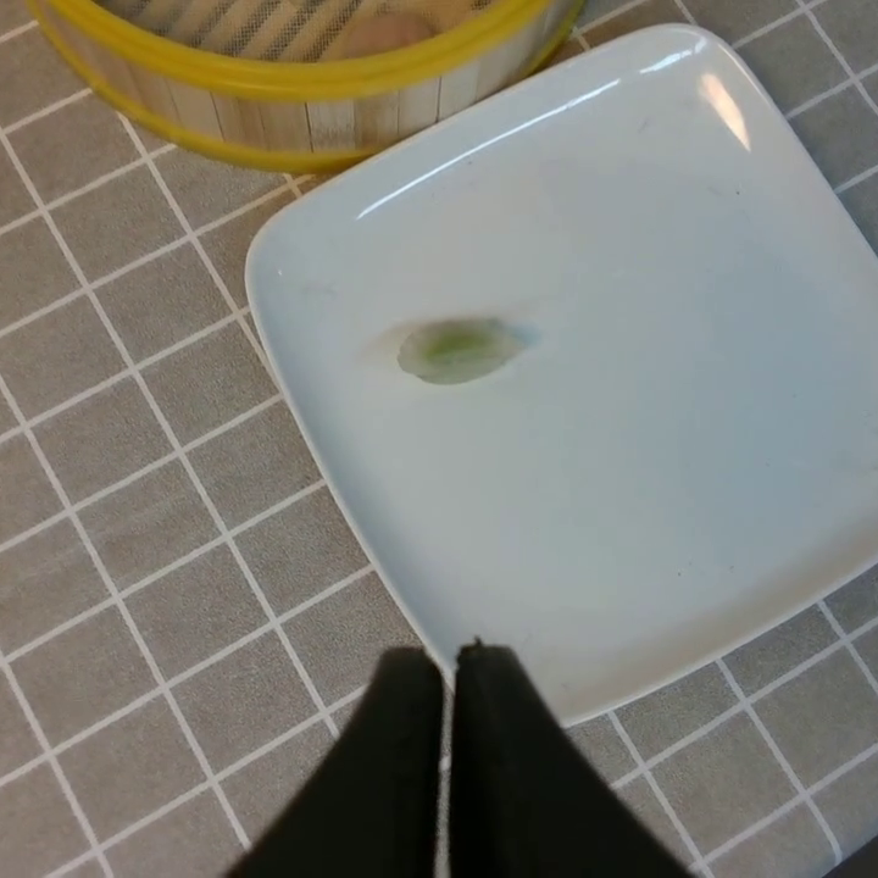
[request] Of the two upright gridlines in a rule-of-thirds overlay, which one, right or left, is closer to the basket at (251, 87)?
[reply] left
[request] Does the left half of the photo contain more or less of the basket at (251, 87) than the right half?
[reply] more
